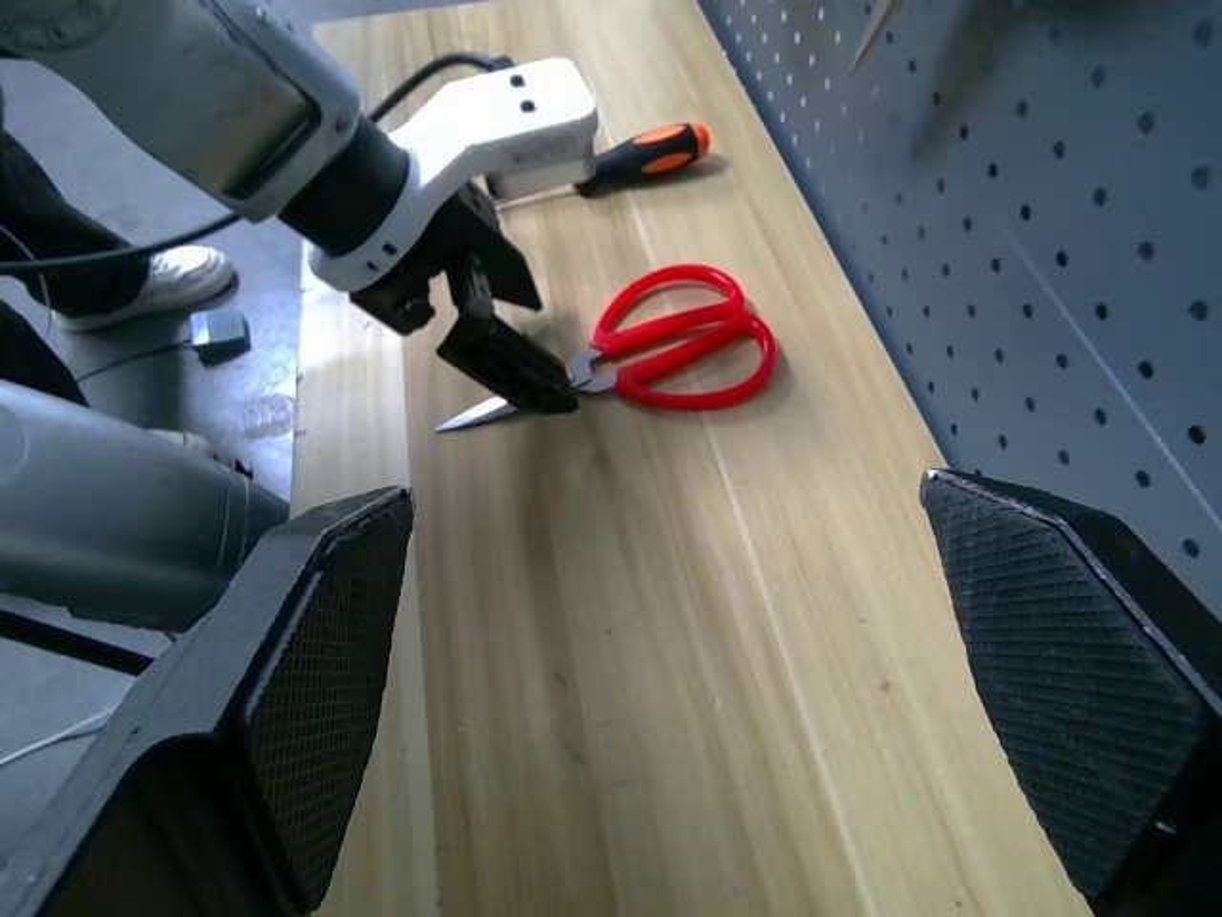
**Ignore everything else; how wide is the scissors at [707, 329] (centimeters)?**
8.9 cm.

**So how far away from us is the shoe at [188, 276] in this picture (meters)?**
1.282 m.

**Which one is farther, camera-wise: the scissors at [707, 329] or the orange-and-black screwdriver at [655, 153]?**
The orange-and-black screwdriver.

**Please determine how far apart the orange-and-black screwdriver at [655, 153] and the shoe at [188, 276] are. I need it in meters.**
1.129 m.

